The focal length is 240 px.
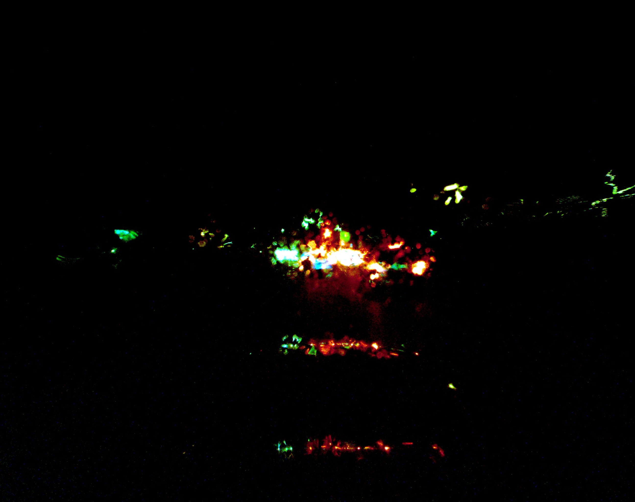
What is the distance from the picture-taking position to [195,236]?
48.9 m

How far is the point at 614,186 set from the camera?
17.3 metres

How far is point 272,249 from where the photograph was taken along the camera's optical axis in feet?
176

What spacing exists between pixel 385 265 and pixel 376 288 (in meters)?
0.83

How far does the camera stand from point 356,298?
7.75 metres

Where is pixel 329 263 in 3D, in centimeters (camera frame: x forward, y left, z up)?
(1453, -48, -84)

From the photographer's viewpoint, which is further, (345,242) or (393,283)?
(345,242)

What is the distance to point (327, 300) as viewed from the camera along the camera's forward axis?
7235 millimetres

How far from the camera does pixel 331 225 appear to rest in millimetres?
61905

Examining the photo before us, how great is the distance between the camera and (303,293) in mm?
8612

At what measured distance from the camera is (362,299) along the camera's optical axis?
7374 mm

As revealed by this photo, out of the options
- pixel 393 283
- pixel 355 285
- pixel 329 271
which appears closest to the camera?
pixel 393 283

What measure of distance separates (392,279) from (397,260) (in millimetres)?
651

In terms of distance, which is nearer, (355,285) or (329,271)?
(355,285)

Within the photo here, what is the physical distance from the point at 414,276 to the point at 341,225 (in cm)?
5424

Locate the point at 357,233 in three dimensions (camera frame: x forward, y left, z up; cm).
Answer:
(6153, -911, 405)

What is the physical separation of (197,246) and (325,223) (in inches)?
1194

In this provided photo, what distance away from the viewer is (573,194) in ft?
72.0

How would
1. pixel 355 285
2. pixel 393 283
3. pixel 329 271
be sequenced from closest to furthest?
1. pixel 393 283
2. pixel 355 285
3. pixel 329 271

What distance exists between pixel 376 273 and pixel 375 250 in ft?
2.56

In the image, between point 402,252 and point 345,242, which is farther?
point 345,242

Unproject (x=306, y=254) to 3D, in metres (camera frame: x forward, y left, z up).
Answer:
(27.61, 1.77, -0.56)

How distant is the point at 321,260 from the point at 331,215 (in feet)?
158
